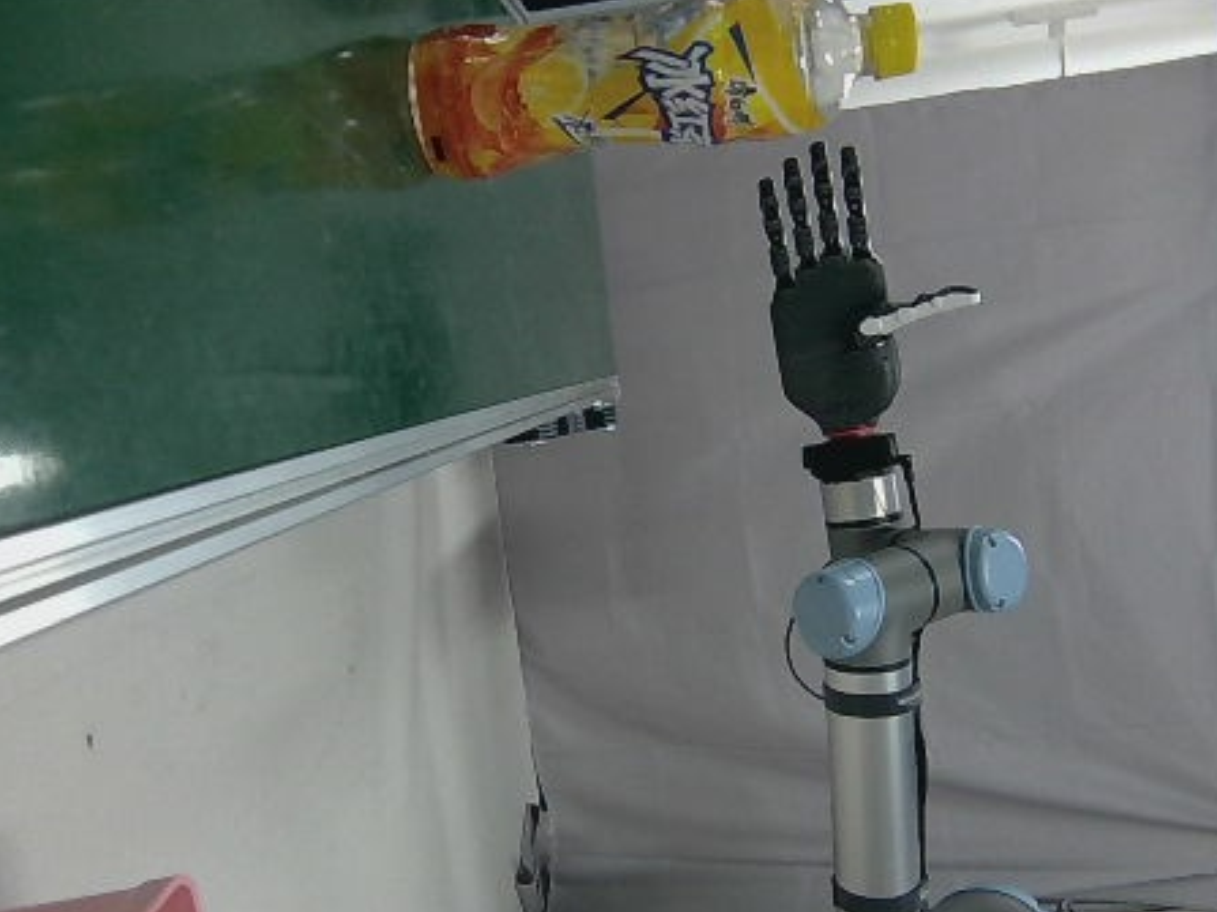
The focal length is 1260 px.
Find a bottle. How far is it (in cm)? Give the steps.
Pixel: (627, 91)
Edge pixels: (654, 3), (672, 143)
Apparent size = sqrt((672 - 654)^2 + (143 - 3)^2) = 141 px
Actual size: about 6.0 cm
Depth = focal length * actual size / apparent size = 1260 * 6.0 / 141 = 53.6 cm
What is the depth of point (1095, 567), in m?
1.488
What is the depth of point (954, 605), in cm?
109.6
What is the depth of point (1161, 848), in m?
1.529
